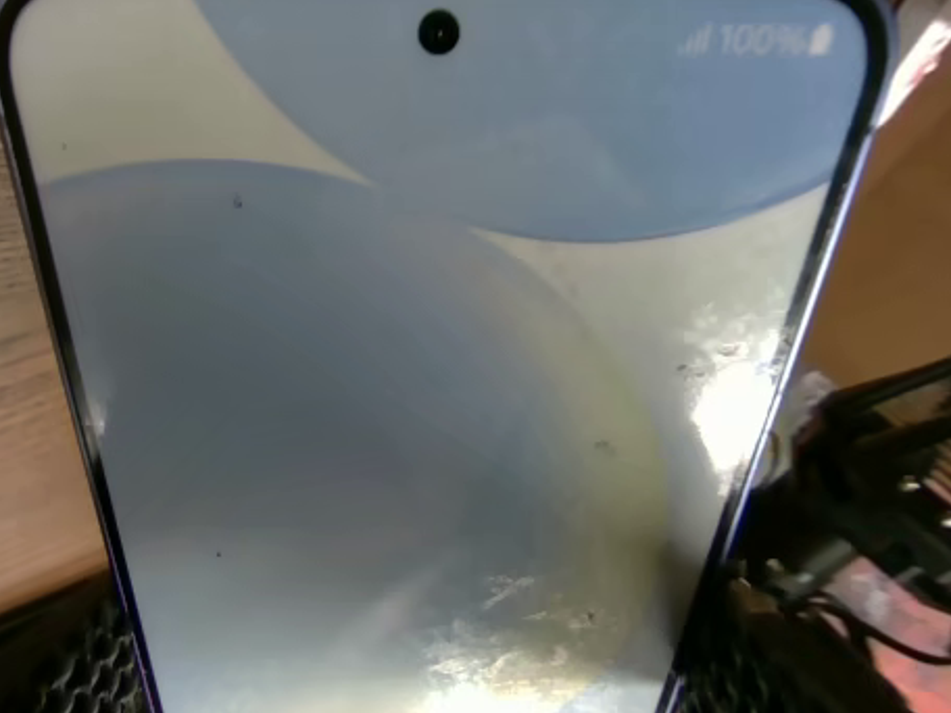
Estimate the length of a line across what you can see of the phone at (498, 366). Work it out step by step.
Physical span ≈ 7.4 cm
Opposite edges: (63, 366), (787, 366)
Span in the image = 787 − 63 = 724 px
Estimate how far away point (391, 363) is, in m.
0.07
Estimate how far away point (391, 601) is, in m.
0.08
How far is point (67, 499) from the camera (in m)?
0.28
